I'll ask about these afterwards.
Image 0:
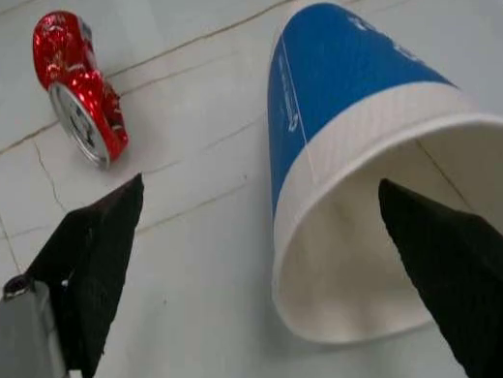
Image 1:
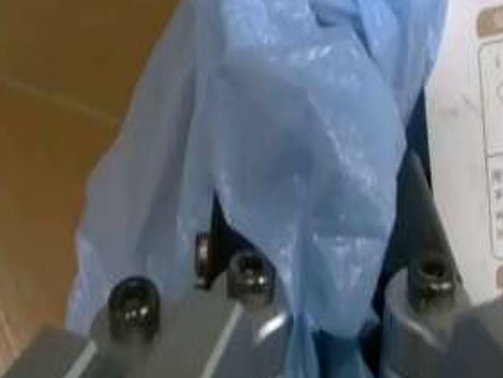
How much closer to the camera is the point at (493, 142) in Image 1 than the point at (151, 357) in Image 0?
35 mm

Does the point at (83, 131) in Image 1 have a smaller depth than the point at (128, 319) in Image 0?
no

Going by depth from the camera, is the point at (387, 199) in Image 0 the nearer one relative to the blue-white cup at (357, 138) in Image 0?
no

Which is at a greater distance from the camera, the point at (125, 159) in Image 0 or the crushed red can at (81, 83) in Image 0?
the point at (125, 159) in Image 0

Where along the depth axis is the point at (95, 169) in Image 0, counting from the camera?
about 222 mm

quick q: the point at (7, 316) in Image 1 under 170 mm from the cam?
no

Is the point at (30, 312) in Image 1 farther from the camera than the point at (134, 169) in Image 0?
yes

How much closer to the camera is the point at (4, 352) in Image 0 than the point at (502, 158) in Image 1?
53 mm

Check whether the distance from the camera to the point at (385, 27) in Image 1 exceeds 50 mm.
yes

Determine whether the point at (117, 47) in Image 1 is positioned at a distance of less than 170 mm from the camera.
no

